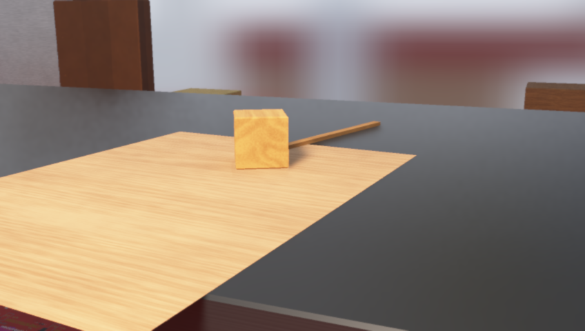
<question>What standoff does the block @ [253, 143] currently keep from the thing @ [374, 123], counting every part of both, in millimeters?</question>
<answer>9 millimeters</answer>
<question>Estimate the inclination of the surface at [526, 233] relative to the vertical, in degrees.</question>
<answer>90 deg</answer>
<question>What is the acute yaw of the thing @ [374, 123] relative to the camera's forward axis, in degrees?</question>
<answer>38 deg</answer>
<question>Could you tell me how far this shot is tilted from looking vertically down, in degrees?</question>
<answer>77 deg</answer>
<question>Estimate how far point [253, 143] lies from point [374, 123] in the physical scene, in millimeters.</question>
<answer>249 millimeters</answer>
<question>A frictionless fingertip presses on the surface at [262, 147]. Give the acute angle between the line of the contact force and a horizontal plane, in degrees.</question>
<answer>0 deg</answer>
